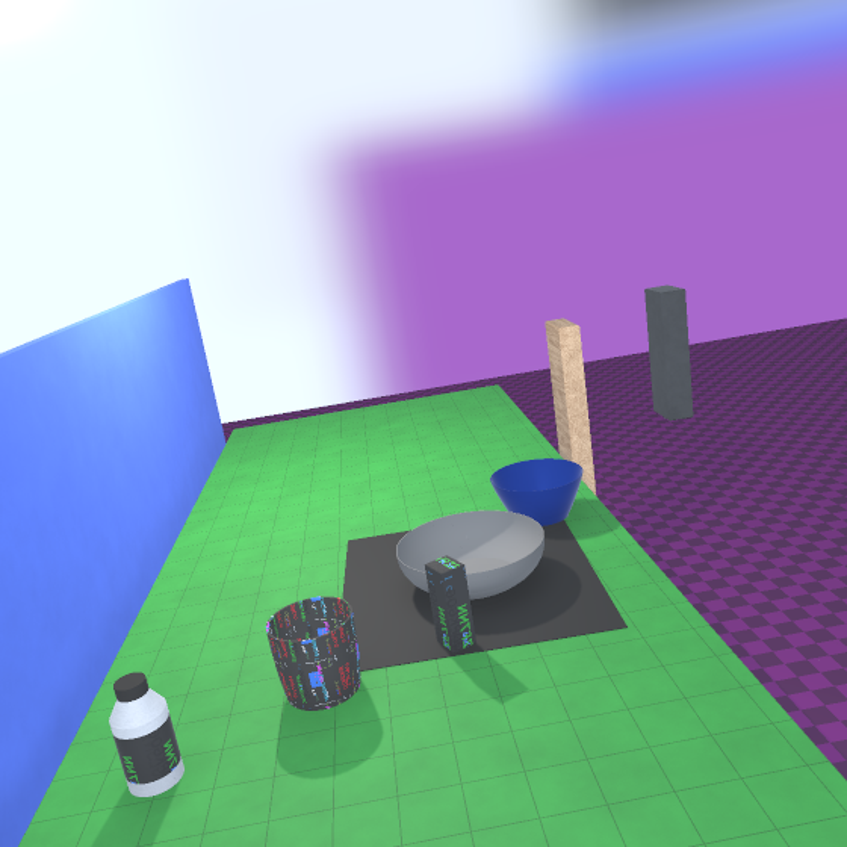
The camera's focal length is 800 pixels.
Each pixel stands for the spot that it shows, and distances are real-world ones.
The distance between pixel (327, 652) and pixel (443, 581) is 0.152 m.
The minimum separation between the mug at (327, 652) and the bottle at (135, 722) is 0.119 m.
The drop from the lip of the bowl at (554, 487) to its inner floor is 0.067 m.
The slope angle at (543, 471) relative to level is 69 degrees.
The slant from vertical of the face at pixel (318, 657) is 2 degrees.
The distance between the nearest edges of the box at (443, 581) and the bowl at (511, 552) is 0.034 m.
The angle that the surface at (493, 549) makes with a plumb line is 56 degrees.
